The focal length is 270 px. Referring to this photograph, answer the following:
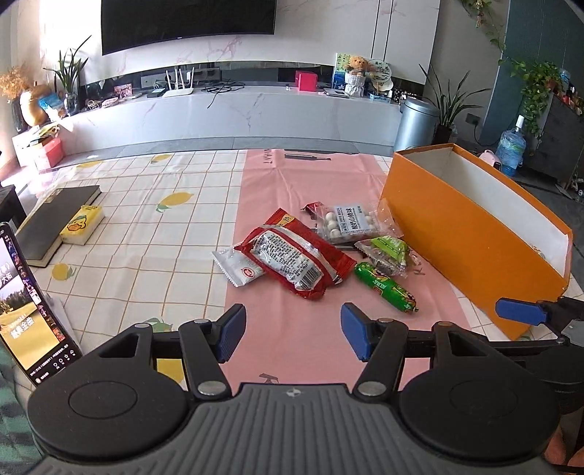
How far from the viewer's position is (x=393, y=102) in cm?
162.7

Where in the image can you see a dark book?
(55, 219)

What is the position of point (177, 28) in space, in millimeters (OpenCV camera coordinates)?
(-731, -1365, 1198)

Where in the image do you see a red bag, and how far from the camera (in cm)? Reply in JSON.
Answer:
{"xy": [298, 264], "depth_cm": 29.5}

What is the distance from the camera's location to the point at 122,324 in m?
0.246

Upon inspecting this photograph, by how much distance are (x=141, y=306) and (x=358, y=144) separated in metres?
1.767

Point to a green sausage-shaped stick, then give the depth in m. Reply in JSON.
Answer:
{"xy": [387, 287], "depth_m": 0.293}

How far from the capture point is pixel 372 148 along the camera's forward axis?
5.659 feet

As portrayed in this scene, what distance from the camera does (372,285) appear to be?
0.305m

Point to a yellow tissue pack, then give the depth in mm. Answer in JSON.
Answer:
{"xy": [82, 228], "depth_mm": 320}

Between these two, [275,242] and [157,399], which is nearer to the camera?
[157,399]

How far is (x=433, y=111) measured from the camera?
1.406 metres

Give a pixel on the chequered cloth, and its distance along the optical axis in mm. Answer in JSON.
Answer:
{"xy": [146, 227], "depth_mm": 364}

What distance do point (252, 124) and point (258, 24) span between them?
68.5 centimetres

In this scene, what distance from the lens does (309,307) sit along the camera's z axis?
290 millimetres

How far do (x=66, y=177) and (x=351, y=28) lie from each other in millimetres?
1856

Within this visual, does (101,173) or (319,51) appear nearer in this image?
(101,173)

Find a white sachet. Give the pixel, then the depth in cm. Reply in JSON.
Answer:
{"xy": [239, 269], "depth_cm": 30.9}

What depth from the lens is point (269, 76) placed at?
1.654 meters

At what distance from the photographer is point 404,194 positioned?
35.3 centimetres

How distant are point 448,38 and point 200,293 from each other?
7.815 ft

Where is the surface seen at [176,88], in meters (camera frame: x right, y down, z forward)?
(-0.798, -1.063, 1.512)

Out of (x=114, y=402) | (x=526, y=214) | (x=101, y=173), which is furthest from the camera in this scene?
(x=101, y=173)
